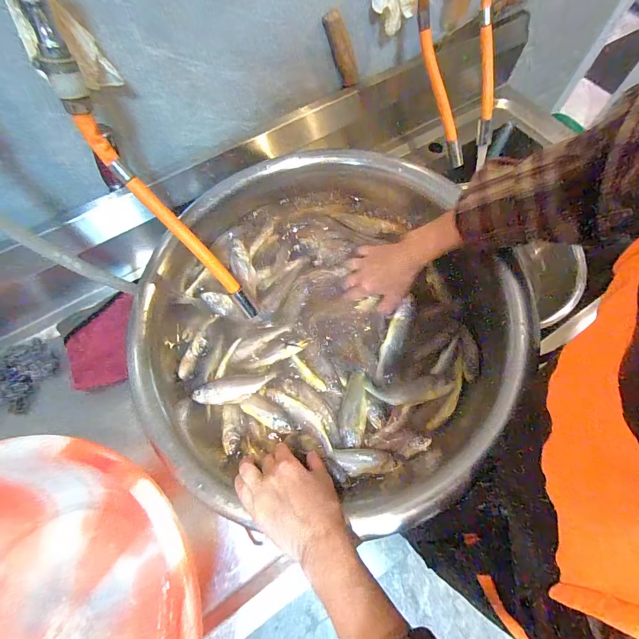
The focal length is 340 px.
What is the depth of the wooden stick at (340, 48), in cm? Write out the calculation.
Endpoints: (330, 9), (352, 86)
Physical span ≈ 13.4 cm
Span in the image = √((352 - 330)² + (86 - 9)²) = 80 px
Depth = focal length · physical span / span in the image = 340 · 13.4 / 80 = 57.0 cm
